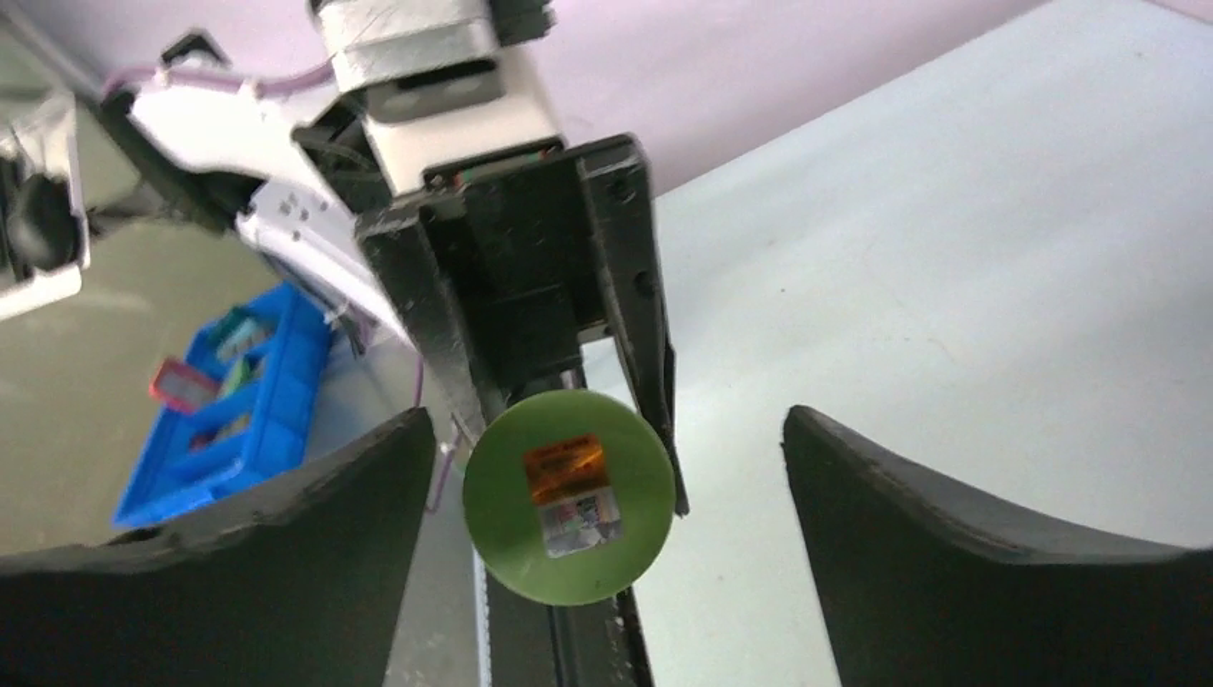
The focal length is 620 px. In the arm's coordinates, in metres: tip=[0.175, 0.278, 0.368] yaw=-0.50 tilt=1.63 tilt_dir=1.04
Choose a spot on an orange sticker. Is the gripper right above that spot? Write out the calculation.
Orange sticker: at (567, 465)
Going straight down, the gripper lands at: (609, 416)
Error right in the picture ~ -0.009 m
Error up in the picture ~ -0.014 m
Picture right, in the arm's axes = (cos(yaw), sin(yaw)) = (cos(-0.50), sin(-0.50)) = (0.878, -0.479)
Picture up, in the arm's axes = (-sin(yaw), cos(yaw)) = (0.479, 0.878)
Move = error right * picture right + error up * picture up = -0.009 * (0.878, -0.479) + (-0.014) * (0.479, 0.878) = (-0.015, -0.008) m
New position = tip + move = (0.175, 0.278) + (-0.015, -0.008) = (0.160, 0.270) m
Distance to move = sqrt((-0.015)**2 + (-0.008)**2) = 0.017 m
Lined up (within 0.02 m)? 0.017 < 0.02, so yes
